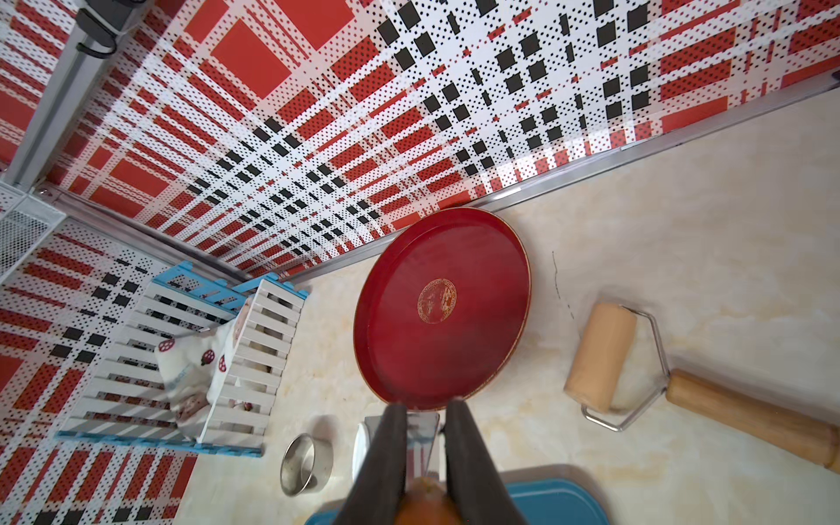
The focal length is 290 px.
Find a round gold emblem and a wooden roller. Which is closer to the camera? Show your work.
Round gold emblem: pixel (435, 301), depth ≈ 45.9 cm
Wooden roller: pixel (689, 387), depth ≈ 23.8 cm
Comparison: 23.8 < 45.9
Closer to the camera: wooden roller
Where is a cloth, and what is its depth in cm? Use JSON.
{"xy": [194, 358], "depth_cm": 64.5}
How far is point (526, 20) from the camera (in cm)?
34.1
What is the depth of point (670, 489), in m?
0.24
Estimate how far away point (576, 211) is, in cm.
40.5
